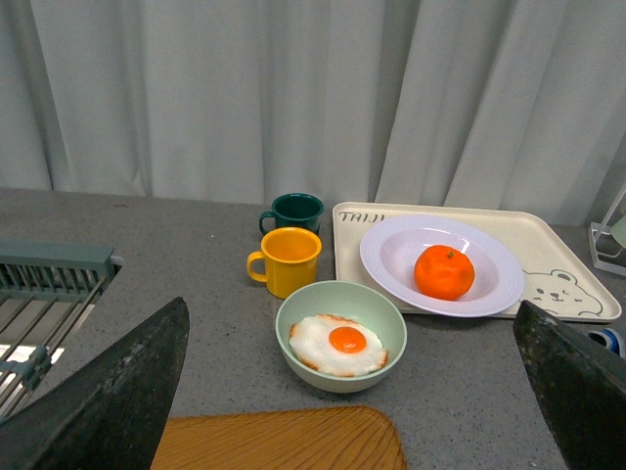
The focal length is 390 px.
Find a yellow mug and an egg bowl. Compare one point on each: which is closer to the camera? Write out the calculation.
Yellow mug: at (290, 252), depth: about 53.2 cm
Egg bowl: at (357, 303), depth: about 46.0 cm
Compare the depths: 46.0 < 53.2
Closer to the camera: egg bowl
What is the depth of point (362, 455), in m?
0.336
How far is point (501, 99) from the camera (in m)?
0.596
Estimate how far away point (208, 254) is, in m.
0.593
